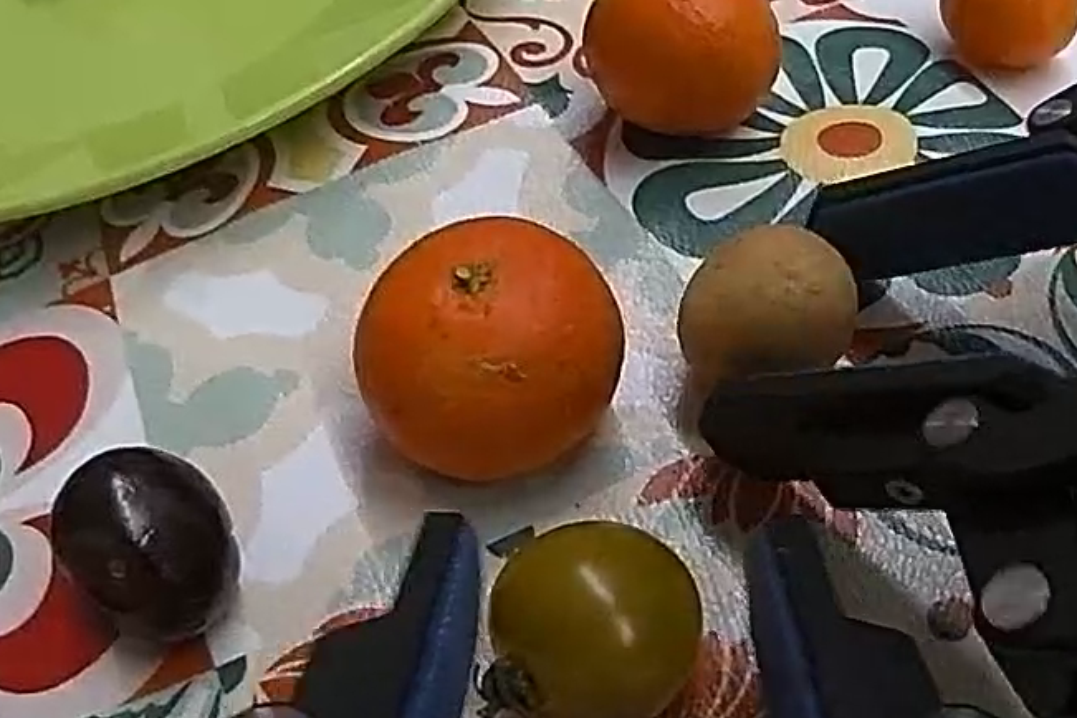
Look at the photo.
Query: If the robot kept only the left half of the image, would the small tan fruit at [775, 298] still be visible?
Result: No
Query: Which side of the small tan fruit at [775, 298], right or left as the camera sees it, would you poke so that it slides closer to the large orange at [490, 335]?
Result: Right
